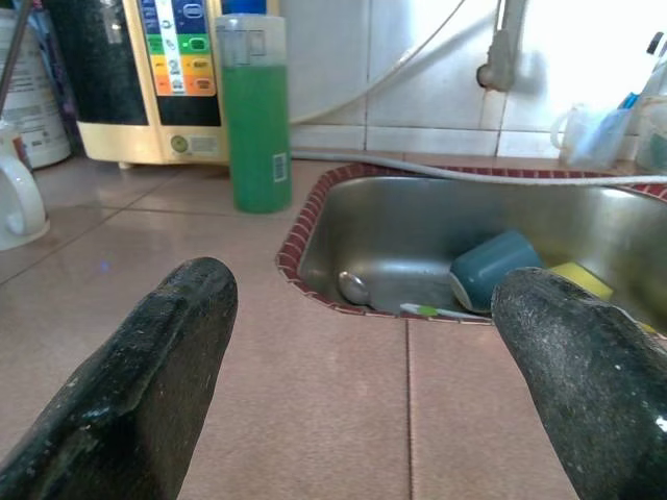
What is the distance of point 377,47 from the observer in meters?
0.567

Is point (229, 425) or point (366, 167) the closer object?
point (229, 425)

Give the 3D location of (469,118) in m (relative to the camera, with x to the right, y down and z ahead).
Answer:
(0.189, -0.185, 0.594)

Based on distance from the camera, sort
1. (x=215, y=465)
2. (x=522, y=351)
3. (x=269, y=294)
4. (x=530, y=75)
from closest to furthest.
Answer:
(x=522, y=351)
(x=215, y=465)
(x=269, y=294)
(x=530, y=75)

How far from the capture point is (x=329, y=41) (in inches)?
22.39

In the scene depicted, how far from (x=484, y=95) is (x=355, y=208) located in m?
0.242

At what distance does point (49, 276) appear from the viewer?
12.10 inches

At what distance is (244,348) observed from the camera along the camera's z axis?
238 millimetres

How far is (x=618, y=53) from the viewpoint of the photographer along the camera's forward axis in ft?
1.763

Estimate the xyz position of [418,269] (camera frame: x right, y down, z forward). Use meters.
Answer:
(0.116, 0.029, 0.595)

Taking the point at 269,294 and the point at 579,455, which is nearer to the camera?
the point at 579,455

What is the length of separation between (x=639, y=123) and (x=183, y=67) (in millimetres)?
533

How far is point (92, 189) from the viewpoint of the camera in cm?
47.0

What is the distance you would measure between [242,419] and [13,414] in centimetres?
10.9

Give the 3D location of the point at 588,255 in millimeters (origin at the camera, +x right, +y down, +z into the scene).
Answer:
(336, 9, 557)

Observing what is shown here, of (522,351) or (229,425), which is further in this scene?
(229,425)

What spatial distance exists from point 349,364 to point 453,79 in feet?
1.575

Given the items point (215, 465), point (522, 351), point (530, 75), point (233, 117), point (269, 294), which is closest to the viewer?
point (522, 351)

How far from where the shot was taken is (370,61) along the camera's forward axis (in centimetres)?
57.5

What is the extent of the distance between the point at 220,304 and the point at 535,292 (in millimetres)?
68

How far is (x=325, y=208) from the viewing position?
485 millimetres

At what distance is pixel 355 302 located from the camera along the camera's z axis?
550mm

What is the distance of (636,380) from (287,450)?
15.2 centimetres
